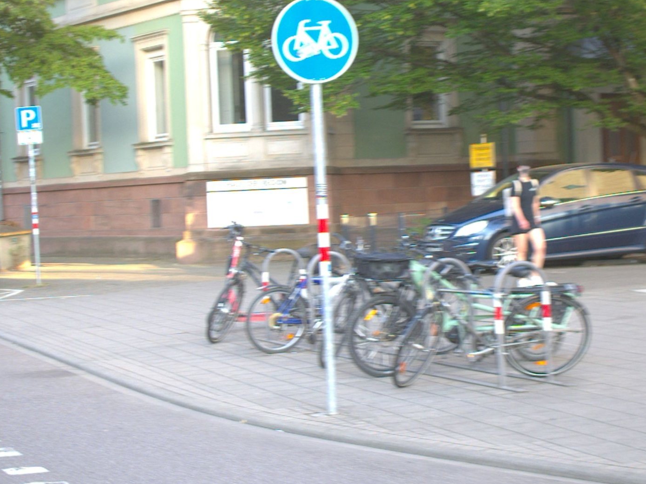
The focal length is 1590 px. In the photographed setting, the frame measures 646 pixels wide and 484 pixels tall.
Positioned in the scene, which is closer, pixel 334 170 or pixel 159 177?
pixel 334 170

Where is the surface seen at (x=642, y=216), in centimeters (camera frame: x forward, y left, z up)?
(2425, -483, 39)

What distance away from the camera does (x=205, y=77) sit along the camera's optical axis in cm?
3206

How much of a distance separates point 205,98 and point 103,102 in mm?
3322

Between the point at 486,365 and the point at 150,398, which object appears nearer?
the point at 486,365

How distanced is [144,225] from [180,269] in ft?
16.6

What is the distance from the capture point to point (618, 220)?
2412 cm

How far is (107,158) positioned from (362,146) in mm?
7731

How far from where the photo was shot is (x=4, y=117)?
42.8 metres

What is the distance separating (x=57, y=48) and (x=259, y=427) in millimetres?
23967

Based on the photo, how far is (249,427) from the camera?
11488 millimetres

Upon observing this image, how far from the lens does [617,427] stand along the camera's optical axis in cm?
1041

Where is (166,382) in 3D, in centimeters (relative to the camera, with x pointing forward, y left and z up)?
(1410, 139, -124)

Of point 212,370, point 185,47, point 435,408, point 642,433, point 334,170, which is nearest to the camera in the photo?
point 642,433

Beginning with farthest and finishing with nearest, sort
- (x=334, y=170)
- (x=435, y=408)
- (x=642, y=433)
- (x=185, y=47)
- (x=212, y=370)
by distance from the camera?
1. (x=185, y=47)
2. (x=334, y=170)
3. (x=212, y=370)
4. (x=435, y=408)
5. (x=642, y=433)

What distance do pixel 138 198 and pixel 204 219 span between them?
4.90m

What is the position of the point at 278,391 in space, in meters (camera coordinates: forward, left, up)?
(13.04, 0.36, -1.22)

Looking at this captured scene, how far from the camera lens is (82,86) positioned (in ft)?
110

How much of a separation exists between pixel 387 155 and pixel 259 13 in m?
8.08

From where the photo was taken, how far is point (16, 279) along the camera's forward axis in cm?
3130

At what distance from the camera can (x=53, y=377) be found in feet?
49.5

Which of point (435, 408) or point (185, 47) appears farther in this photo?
point (185, 47)

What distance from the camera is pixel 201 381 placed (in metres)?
14.0
